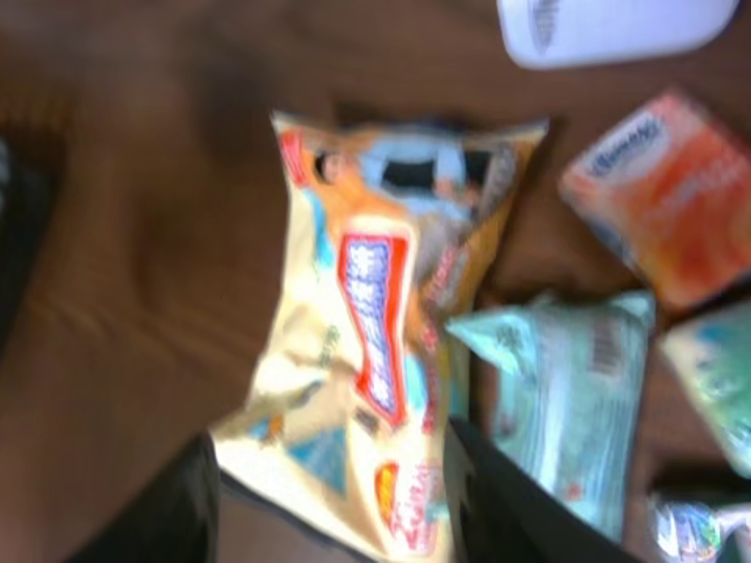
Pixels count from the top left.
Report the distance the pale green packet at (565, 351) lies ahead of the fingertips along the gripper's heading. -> 9cm forward.
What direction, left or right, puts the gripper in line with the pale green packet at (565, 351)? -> Right, no doubt.
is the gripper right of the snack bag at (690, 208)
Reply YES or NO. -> NO
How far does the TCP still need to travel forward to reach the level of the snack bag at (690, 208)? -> Approx. 11cm.
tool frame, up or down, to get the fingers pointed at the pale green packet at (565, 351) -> It's down.
